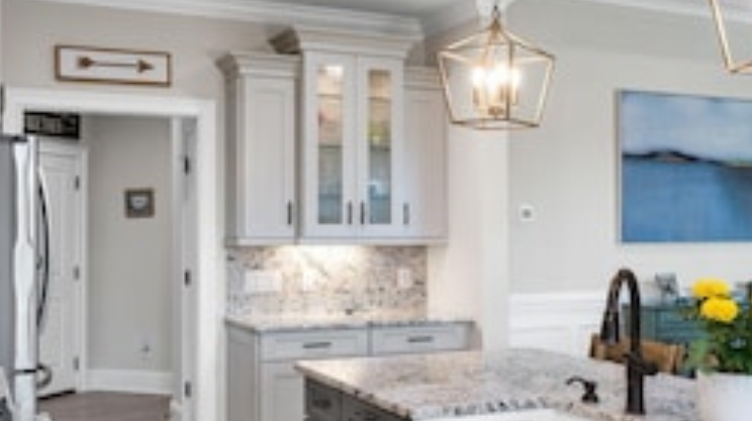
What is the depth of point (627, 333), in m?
2.521
